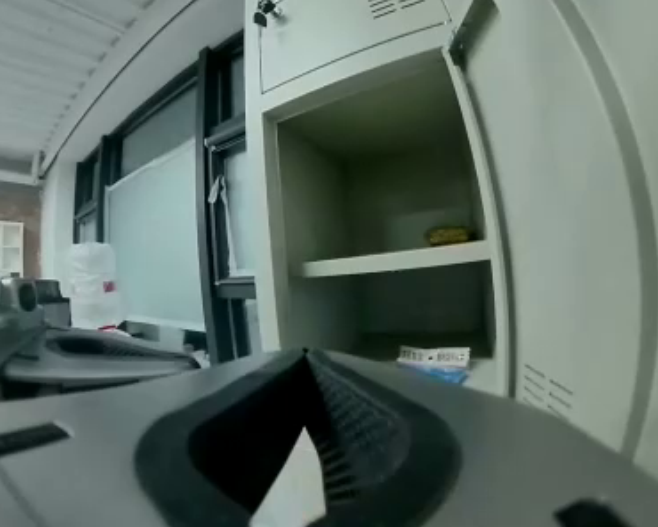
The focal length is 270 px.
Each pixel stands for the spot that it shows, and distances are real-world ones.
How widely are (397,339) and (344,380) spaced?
597mm

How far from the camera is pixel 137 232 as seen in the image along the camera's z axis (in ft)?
6.196

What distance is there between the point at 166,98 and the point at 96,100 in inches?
29.89

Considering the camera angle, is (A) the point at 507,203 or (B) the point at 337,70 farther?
(B) the point at 337,70

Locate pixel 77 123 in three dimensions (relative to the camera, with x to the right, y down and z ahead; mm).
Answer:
(-2615, -1354, 1866)

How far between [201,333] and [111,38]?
2363 millimetres

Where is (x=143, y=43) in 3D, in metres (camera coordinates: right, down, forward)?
(-1.297, -1.495, 1.234)

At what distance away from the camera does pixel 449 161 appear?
597mm

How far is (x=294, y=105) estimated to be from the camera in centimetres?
31.4

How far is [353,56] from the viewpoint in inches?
10.36

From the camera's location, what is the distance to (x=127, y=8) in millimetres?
1043

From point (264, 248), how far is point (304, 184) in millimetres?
180

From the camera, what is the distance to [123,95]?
5.462 ft

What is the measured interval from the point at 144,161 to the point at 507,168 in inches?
102.91

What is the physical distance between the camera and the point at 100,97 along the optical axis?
160.4cm

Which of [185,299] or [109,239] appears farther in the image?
[109,239]

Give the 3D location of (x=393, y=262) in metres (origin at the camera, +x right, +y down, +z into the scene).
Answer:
(0.078, 0.000, 0.323)

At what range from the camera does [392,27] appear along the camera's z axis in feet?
0.783

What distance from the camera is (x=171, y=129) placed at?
1.737 m

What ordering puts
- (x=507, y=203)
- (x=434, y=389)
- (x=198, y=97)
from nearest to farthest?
(x=434, y=389)
(x=507, y=203)
(x=198, y=97)

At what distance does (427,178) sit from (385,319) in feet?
1.222

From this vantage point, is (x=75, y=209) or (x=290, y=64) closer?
(x=290, y=64)

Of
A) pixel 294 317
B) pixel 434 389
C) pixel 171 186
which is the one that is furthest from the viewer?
pixel 171 186
